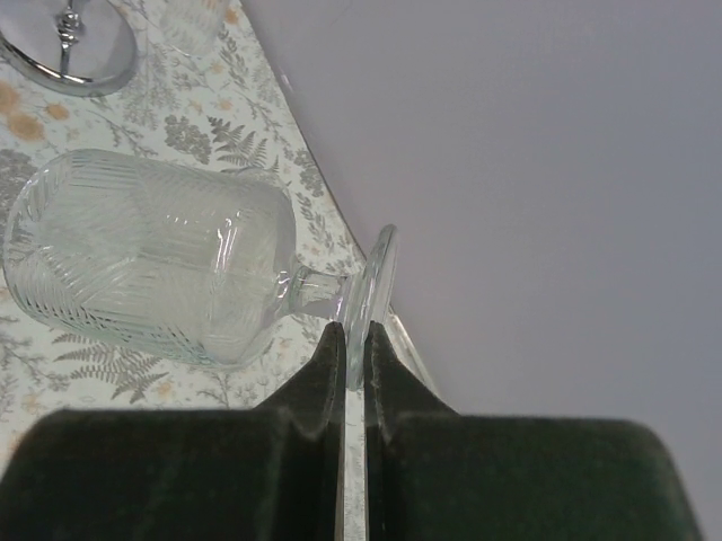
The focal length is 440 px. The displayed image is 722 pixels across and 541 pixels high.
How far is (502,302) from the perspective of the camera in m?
0.598

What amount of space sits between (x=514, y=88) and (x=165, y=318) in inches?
18.68

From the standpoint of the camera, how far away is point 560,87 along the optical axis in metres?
0.455

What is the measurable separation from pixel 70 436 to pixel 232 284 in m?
0.097

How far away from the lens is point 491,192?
55.0cm

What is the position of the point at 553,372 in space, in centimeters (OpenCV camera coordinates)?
(25.4, 12.9, 58.5)

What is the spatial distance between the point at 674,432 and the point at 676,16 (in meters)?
0.432

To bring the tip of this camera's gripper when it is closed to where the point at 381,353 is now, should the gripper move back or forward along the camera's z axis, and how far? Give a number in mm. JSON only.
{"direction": "back", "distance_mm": 38}

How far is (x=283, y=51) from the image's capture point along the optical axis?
2.266 ft

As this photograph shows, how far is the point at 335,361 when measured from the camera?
105 mm

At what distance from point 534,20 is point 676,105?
16.0cm

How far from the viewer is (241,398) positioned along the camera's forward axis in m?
0.545

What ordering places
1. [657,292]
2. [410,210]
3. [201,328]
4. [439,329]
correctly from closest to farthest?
[201,328] → [657,292] → [410,210] → [439,329]

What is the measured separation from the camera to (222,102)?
62.9 cm

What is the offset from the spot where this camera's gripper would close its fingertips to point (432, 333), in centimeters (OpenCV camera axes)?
(11.5, 7.3, 55.9)

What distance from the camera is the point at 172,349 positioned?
136 millimetres

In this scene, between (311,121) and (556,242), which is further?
(311,121)

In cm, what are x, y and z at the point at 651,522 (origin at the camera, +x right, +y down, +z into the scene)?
(1.9, 1.6, 2.9)

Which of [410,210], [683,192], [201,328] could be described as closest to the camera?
[201,328]

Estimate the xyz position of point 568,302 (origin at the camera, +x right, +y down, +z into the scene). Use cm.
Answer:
(25.0, 3.3, 53.4)

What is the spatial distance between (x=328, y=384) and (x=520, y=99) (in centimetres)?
48.6

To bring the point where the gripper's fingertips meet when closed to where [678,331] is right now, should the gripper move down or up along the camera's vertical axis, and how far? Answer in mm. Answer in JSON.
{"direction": "down", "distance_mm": 41}

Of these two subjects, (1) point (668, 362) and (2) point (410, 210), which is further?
(2) point (410, 210)

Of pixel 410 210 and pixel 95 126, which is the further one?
pixel 410 210

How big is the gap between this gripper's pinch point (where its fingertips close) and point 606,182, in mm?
418

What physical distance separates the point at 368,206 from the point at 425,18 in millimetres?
272

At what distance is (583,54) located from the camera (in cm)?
43.0
